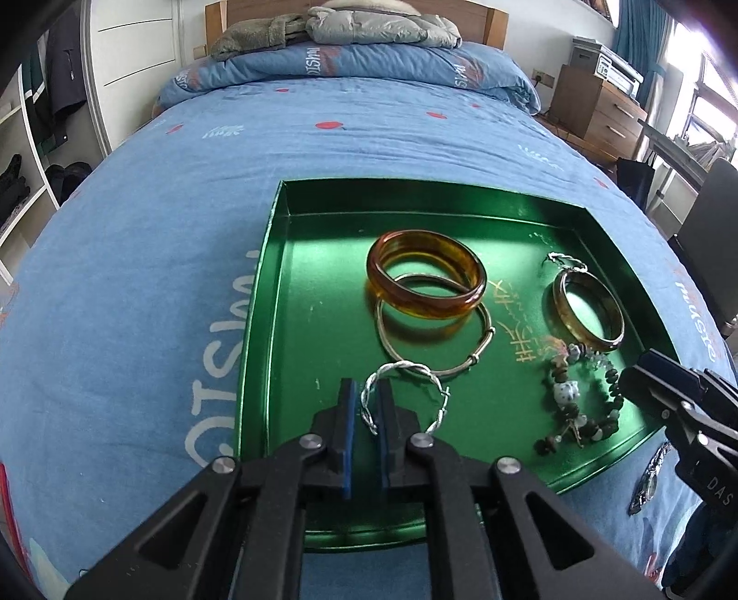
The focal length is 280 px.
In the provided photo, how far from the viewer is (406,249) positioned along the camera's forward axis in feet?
0.61

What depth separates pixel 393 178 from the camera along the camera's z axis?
19.6cm

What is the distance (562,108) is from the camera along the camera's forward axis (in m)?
1.05

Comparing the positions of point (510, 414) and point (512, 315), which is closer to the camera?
point (510, 414)

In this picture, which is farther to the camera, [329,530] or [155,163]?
[155,163]

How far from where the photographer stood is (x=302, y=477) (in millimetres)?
65

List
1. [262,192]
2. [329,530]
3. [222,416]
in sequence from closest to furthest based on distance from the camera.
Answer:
[329,530] → [222,416] → [262,192]

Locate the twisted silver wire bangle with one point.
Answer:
[406, 372]

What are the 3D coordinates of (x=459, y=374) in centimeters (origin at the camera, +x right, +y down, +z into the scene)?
(5.0, 3.4, 14.3)

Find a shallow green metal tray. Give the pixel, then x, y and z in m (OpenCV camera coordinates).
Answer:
(277,296), at (-0.052, -0.009, 0.163)

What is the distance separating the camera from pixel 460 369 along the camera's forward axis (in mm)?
136

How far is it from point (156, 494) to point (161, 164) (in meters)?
0.43

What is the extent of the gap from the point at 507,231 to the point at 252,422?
0.783ft

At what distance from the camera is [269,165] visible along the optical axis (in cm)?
26.7

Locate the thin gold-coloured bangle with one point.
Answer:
[434, 342]

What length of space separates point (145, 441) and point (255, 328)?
0.10m

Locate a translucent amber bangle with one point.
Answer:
[427, 275]

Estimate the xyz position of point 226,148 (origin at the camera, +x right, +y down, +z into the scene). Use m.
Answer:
(-0.192, -0.224, 0.310)

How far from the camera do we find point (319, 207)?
8.23 inches

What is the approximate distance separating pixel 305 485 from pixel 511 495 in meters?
0.05

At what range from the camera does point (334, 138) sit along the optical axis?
1.061 ft
